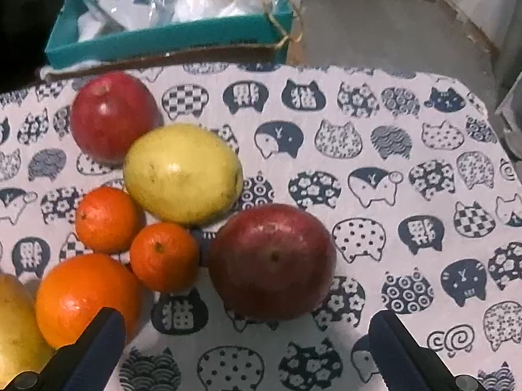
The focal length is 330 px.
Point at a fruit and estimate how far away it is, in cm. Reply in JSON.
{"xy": [181, 171], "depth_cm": 19.5}
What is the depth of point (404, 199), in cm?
24.9
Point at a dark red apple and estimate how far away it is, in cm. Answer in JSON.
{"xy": [271, 258], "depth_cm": 17.2}
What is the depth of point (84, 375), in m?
0.080
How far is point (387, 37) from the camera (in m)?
1.006
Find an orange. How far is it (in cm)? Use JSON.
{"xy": [86, 283], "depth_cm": 16.1}
